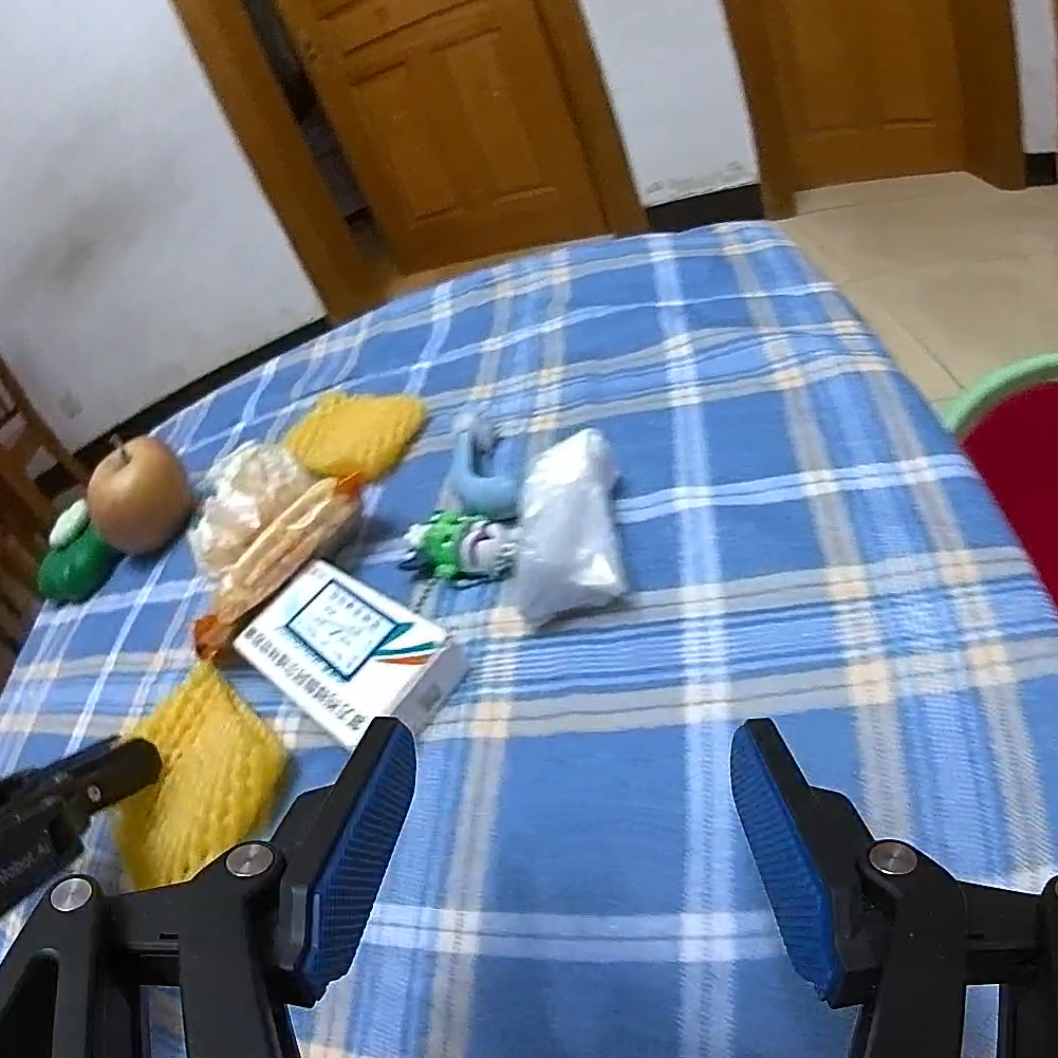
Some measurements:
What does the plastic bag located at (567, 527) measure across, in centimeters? 3.2 centimeters
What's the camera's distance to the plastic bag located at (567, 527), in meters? 0.211 meters
